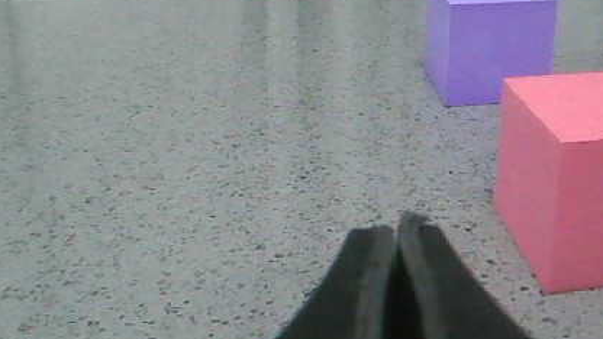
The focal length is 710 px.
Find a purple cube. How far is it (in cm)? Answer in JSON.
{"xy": [489, 23], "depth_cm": 38.5}
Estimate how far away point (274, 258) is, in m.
0.267
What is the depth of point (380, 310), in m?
0.091
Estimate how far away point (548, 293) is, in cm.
24.9
